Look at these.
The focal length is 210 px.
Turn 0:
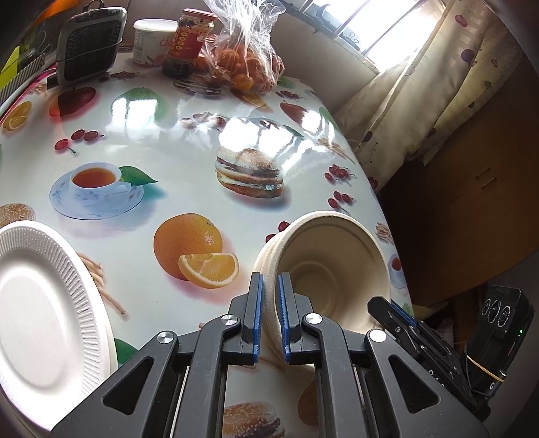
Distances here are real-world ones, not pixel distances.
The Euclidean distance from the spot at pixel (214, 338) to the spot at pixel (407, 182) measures 1076 mm.
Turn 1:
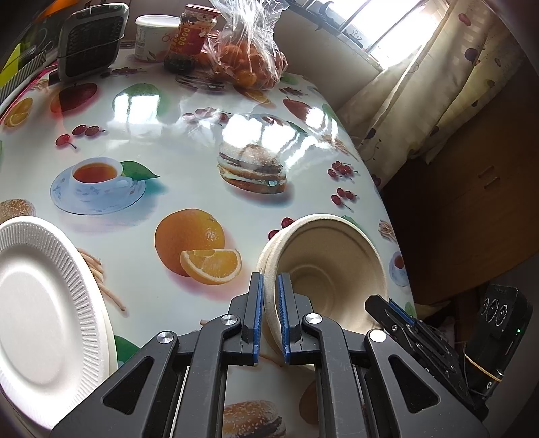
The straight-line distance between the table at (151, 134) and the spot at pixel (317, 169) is 250 mm.
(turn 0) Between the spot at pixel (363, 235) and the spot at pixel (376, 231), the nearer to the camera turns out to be the spot at pixel (363, 235).
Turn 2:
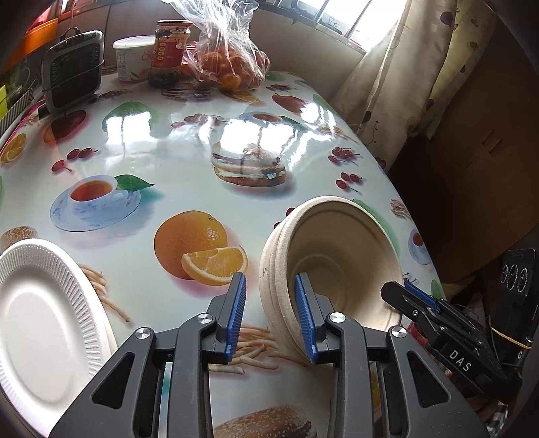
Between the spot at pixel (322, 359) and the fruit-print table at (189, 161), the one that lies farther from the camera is the fruit-print table at (189, 161).
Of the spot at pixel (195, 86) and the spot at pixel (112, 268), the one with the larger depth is the spot at pixel (195, 86).
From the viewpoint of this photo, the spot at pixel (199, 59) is 290 mm away.
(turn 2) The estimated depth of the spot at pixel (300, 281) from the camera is 111 mm.
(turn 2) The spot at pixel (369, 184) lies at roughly 318 mm from the camera.
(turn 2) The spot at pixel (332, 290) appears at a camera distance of 183 mm.
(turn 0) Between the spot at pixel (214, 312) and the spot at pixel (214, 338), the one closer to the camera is the spot at pixel (214, 338).
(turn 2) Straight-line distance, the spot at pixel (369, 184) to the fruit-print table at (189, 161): 280 mm.
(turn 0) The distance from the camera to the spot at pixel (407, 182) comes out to 838 mm.
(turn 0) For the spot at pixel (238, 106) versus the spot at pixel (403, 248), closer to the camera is the spot at pixel (238, 106).
